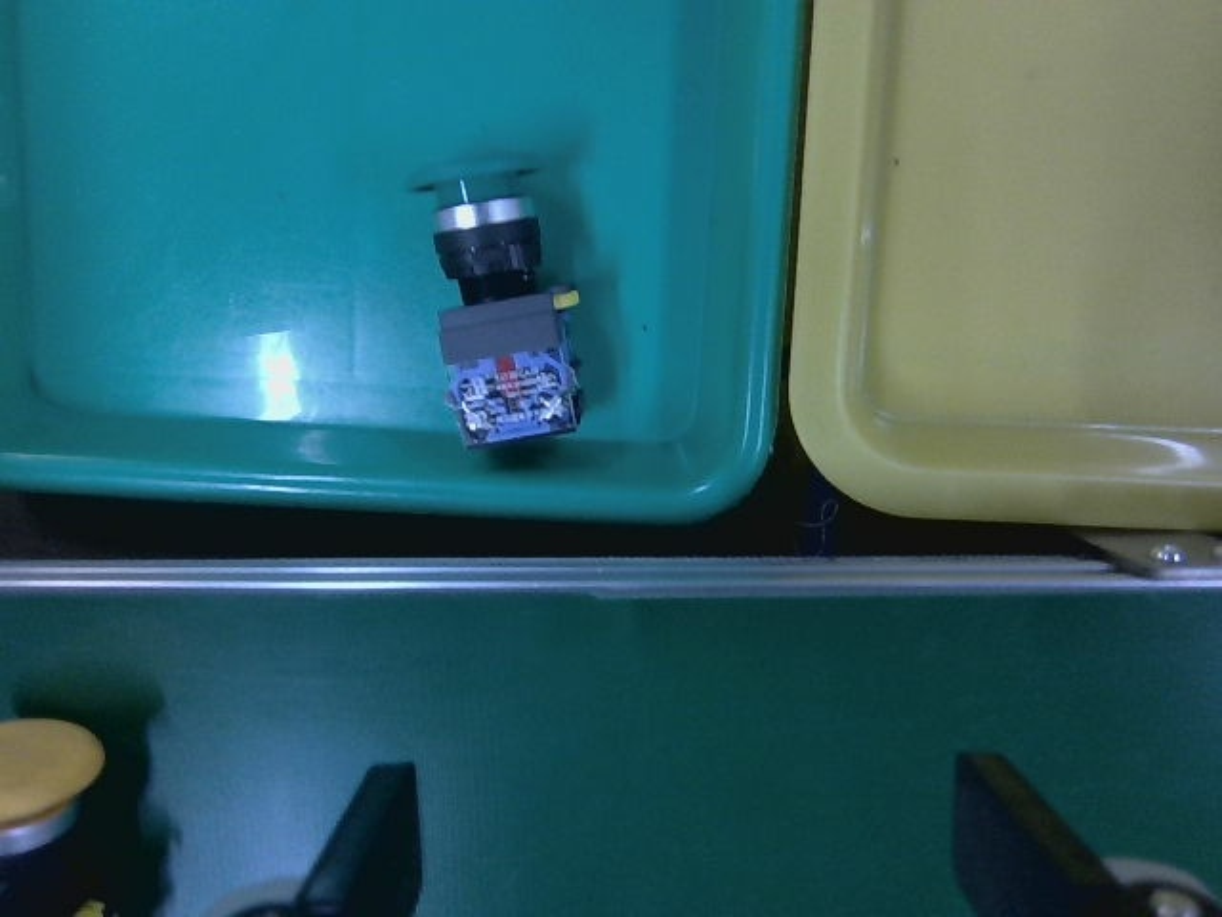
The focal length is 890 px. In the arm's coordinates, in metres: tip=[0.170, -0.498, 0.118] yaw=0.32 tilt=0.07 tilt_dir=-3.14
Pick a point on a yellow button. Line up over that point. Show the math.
Yellow button: at (52, 759)
Spot straight below the gripper: (678, 682)
Offset right in the image ≈ -0.146 m
Offset up in the image ≈ -0.014 m
Image right, in the arm's axes = (cos(yaw), sin(yaw)) = (cos(0.32), sin(0.32)) = (0.949, 0.315)
Image up, in the arm's axes = (-sin(yaw), cos(yaw)) = (-0.315, 0.949)
Move = offset right × image right + offset up × image up = -0.146 × (0.949, 0.315) + (-0.014) × (-0.315, 0.949) = (-0.134, -0.059) m
New position = tip + move = (0.170, -0.498) + (-0.134, -0.059) = (0.036, -0.557) m
Distance to move = √((-0.134)² + (-0.059)²) = 0.146 m
Lined up to begin with (within 0.02 m)? 0.146 ≥ 0.02, so no
